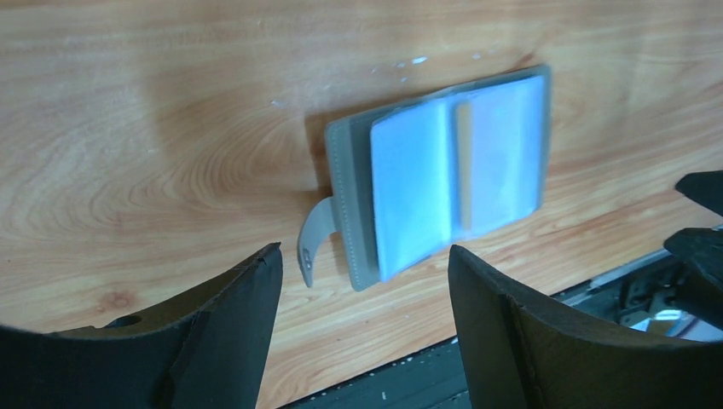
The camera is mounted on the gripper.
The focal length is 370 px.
The left/right displacement of the card holder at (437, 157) relative to the tool tip is 4.0 centimeters right.
Seen from the camera, the card holder lies at a depth of 20.5 centimeters.
